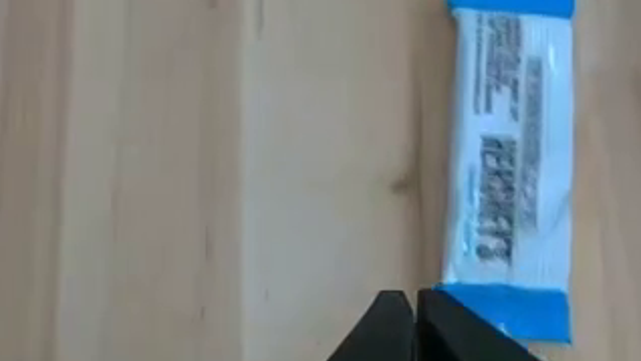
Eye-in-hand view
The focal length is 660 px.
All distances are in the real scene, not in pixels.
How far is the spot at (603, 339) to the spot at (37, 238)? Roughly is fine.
About 14 centimeters
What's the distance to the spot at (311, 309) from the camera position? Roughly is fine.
About 16 centimeters
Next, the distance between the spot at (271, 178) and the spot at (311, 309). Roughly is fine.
About 3 centimeters
